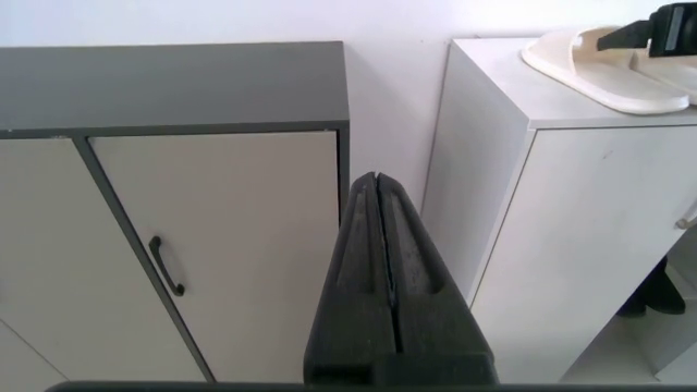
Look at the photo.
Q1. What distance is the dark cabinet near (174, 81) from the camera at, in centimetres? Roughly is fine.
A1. 38 cm

